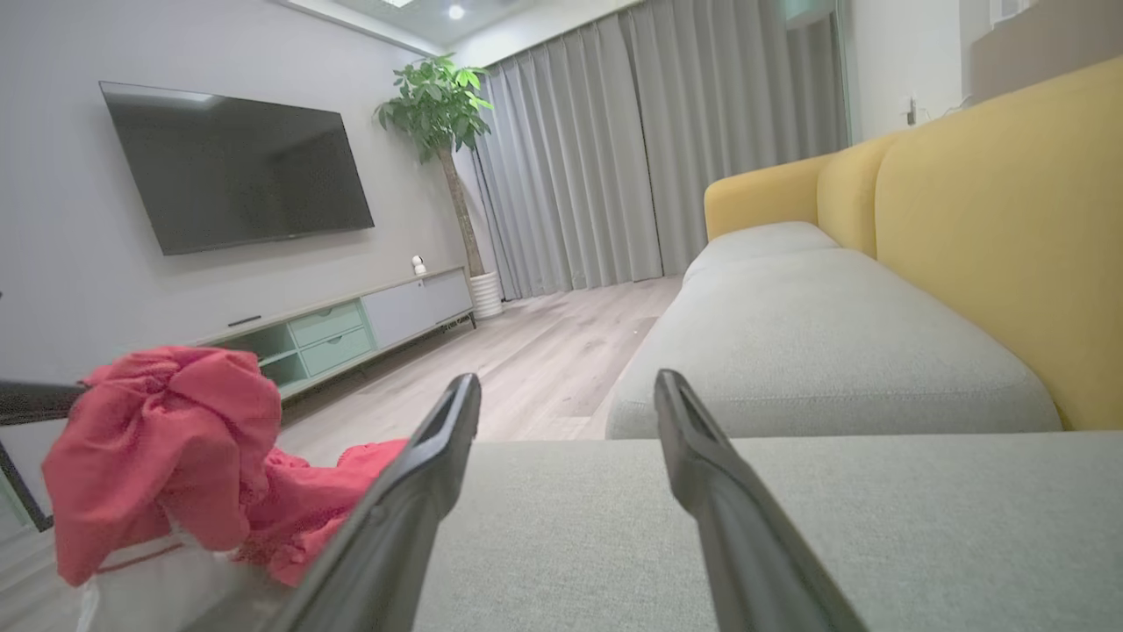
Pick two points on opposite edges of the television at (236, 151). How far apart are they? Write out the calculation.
Real span ≈ 72.9 cm
Endpoints: (229, 98), (248, 242)
Span in the image = √((248 - 229)² + (242 - 98)²) = 145 px
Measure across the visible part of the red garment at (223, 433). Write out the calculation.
Real span ≈ 13.9 cm
Endpoints: (223, 349), (224, 549)
Span in the image = √((224 - 223)² + (549 - 349)²) = 200 px
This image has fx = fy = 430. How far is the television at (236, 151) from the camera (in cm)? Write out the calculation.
Depth = focal length × real span / span in the image = 430 × 72.9 / 145 = 216.2 cm
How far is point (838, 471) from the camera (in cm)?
34.6
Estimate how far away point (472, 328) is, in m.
3.388
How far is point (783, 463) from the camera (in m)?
0.375
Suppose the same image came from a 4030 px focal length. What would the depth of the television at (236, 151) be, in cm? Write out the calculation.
Depth = focal length × real span / span in the image = 4030 × 72.9 / 145 = 2026.1 cm
